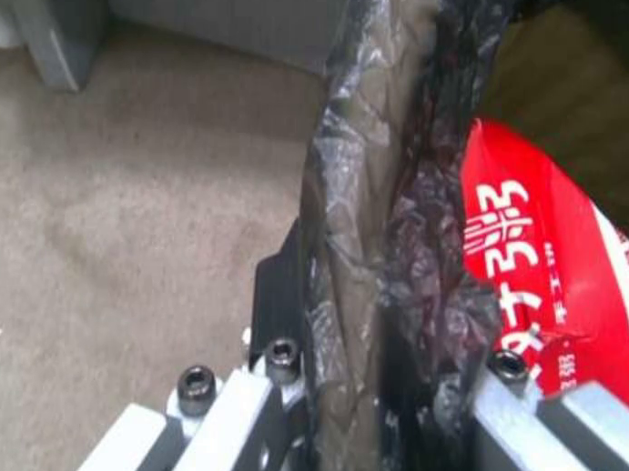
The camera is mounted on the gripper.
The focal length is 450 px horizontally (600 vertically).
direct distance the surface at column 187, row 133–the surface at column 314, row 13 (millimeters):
222
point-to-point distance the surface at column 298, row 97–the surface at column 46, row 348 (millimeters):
424
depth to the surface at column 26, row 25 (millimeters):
574
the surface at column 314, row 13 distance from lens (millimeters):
627
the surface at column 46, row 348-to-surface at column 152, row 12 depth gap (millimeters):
222
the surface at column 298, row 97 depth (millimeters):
676
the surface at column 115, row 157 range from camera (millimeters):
596
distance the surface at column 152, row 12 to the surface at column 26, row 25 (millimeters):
187
